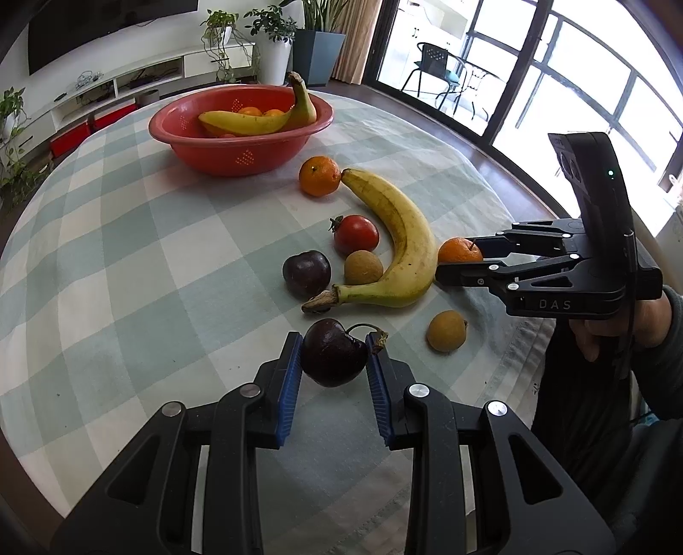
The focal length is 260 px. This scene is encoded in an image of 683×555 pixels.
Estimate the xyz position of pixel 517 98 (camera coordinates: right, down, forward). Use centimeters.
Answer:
(145.3, -137.6, 134.2)

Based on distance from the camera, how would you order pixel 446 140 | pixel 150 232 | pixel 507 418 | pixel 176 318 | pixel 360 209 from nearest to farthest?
pixel 507 418
pixel 176 318
pixel 150 232
pixel 360 209
pixel 446 140

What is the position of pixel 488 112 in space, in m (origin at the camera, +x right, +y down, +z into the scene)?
(1.524, -1.583, 1.894)

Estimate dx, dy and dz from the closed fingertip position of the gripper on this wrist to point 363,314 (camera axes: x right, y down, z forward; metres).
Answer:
(0.020, -0.008, 0.041)

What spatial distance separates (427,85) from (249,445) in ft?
9.747

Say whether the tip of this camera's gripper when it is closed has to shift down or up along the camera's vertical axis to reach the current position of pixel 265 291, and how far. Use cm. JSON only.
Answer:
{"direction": "up", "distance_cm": 2.3}

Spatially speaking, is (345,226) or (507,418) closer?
(507,418)

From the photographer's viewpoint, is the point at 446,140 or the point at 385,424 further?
the point at 446,140

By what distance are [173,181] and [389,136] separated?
306 mm

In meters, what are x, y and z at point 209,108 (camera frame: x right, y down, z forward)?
(-0.158, -0.211, 0.261)

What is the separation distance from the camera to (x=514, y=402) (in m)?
0.139

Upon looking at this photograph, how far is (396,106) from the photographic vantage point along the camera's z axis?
194.7 cm

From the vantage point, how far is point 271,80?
1654mm

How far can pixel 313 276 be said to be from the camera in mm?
160

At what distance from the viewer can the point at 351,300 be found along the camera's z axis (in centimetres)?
15.8

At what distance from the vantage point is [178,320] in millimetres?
143

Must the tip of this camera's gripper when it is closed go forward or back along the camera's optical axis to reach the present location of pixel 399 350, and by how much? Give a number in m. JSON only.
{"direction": "forward", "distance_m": 0.029}

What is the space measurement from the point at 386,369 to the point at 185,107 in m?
0.337

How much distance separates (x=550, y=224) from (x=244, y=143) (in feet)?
0.878

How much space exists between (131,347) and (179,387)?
43mm

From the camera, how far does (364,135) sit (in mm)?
337

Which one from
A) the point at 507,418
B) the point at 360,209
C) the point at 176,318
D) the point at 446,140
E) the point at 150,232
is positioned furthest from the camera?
the point at 446,140

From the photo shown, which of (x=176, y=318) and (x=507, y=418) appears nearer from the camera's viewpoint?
(x=507, y=418)

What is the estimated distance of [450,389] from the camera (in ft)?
0.477

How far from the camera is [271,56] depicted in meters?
1.453

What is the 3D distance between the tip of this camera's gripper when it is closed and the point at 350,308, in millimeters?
45

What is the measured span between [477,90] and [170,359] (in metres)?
2.951
